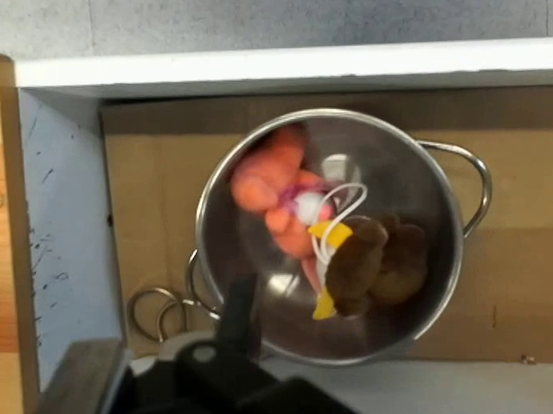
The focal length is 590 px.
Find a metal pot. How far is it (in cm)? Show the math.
Pixel: (362, 152)
Endpoints: (203, 192), (456, 280)
Span in pixels = √((456 − 203)² + (280 − 192)²) = 268 px
Physical span ≈ 12.1 cm
Depth = focal length × physical span ÷ span in pixels = 590 × 12.1 ÷ 268 = 26.6 cm
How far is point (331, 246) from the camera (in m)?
0.272
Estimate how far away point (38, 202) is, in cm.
26.8
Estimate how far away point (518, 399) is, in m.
0.292
